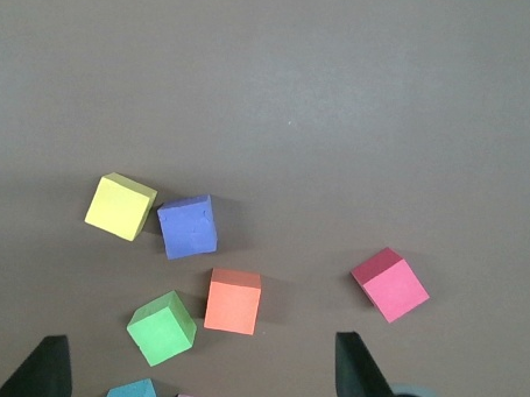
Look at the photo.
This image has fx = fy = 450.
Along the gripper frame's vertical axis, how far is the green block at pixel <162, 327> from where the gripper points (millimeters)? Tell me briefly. Move 170 mm down.
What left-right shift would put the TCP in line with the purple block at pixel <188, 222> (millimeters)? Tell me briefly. For the purple block at pixel <188, 222>: 39 mm left.
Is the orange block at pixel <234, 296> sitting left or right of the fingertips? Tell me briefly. Right, as far as I can tell.
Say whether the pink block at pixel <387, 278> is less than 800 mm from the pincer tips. yes
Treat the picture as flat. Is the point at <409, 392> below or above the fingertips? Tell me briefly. The point at <409, 392> appears below the fingertips in the picture.
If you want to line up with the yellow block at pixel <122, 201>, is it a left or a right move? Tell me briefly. Left!
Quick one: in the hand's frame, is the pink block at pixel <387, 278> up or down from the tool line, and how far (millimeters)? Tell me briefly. You'd move 107 mm down.
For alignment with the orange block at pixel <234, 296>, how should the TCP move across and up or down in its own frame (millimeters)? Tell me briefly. Shift 16 mm right and 130 mm down.
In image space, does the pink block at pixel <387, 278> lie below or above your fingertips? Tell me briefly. The pink block at pixel <387, 278> appears above the fingertips in the frame.
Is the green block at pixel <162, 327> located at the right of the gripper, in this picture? no
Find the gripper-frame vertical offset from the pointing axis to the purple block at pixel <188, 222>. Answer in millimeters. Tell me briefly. It's 40 mm down.
